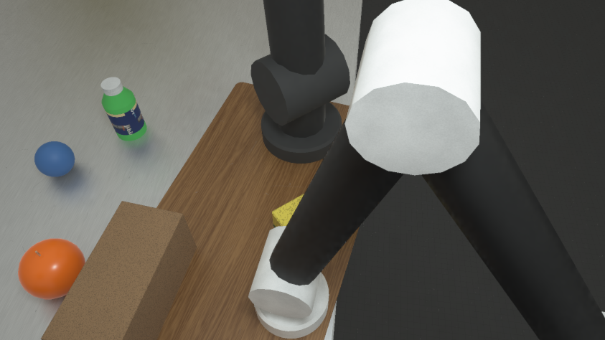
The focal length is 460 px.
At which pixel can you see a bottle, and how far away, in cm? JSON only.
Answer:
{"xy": [123, 110], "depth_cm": 72.7}

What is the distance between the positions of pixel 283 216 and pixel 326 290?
12.1cm

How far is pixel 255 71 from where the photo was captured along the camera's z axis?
0.67m

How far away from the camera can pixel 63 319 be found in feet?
1.63

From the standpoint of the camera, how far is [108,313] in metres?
0.50

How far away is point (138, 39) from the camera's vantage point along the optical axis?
95.6 centimetres

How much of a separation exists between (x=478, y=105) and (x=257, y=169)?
524mm

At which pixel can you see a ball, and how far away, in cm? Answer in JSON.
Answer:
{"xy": [54, 158], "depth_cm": 69.7}

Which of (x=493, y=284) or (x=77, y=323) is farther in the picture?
(x=493, y=284)

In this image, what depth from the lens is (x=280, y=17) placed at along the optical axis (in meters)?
0.57

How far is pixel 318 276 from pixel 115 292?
230mm

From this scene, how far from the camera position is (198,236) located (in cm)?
66.1

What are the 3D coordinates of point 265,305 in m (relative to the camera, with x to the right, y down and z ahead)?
(-0.041, 0.153, 0.516)

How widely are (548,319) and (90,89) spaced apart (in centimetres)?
82.7

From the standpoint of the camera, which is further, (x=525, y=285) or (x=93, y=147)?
(x=93, y=147)

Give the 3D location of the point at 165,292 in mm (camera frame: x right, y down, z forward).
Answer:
(-171, 153, 570)

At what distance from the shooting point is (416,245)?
1.36 meters

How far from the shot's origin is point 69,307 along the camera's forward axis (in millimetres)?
505

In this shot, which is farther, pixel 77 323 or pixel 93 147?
pixel 93 147
